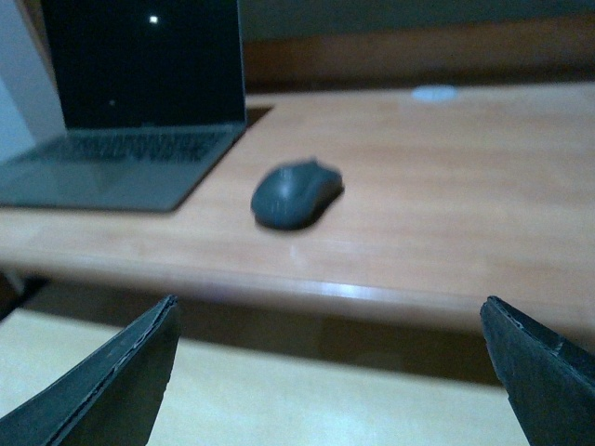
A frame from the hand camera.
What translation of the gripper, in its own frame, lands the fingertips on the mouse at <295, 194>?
1.1 cm to the left, then 5.5 cm down, then 19.1 cm forward
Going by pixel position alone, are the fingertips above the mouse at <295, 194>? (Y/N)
N
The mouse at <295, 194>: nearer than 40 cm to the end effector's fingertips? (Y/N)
Y
